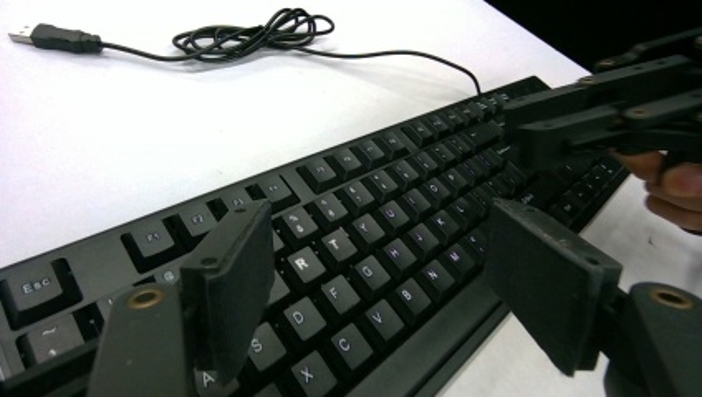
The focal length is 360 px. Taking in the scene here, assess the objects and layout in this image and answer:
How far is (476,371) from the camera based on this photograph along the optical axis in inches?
6.75

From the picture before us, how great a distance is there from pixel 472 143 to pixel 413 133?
0.046 m

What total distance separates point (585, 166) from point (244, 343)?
0.980 feet

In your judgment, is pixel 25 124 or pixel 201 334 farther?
pixel 25 124

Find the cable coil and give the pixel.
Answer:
(249,32)

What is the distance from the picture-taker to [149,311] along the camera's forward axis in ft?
0.203

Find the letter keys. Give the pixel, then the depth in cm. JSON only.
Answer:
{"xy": [373, 224], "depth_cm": 18.0}

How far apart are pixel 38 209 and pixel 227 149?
0.091 meters

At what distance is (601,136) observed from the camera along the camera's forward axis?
16.2cm

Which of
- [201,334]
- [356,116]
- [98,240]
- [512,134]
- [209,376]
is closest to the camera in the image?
[201,334]

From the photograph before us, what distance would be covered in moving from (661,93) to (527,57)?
29.1 cm

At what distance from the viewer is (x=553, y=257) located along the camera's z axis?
76 mm

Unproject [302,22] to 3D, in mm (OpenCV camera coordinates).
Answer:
(-41, -149, 302)

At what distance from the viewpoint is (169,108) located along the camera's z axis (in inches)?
8.63

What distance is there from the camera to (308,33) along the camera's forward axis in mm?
293

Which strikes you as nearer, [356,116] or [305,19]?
[356,116]

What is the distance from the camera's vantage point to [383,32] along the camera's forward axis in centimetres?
36.8

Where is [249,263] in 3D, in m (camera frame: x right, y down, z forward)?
(-0.024, 0.015, 0.083)

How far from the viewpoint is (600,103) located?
0.191 meters
